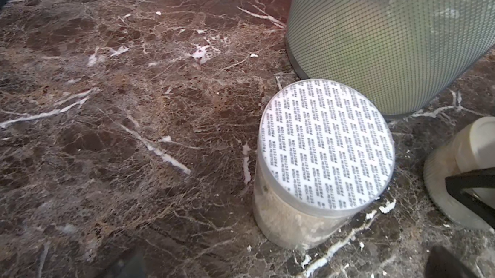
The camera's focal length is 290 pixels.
**Question:** If someone looked at this image through the back of the sheet, on which side of the white dotted lid at <325, 143> would they see the squat jar at <487, 157>, right or left?
**Answer:** left

**Question:** Reading the objects left to right like words in a sentence, does the white dotted lid at <325, 143> come after or before the squat jar at <487, 157>?
**Answer:** before

